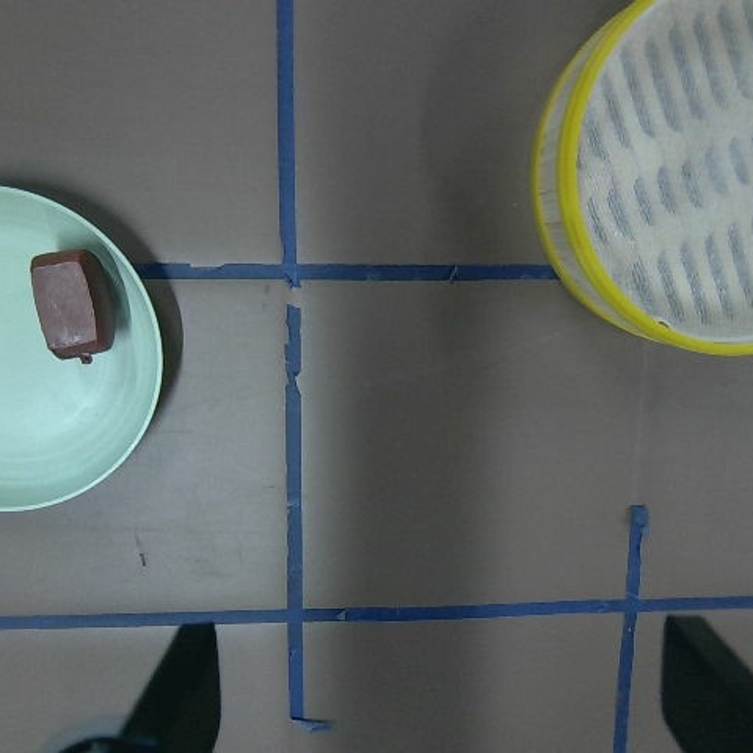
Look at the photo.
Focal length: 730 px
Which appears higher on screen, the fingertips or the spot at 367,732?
the fingertips
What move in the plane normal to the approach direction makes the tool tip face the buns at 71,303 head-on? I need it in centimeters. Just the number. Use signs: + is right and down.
[-19.3, -7.1]
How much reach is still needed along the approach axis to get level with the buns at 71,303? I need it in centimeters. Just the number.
27.0
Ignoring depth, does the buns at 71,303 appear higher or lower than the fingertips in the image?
higher
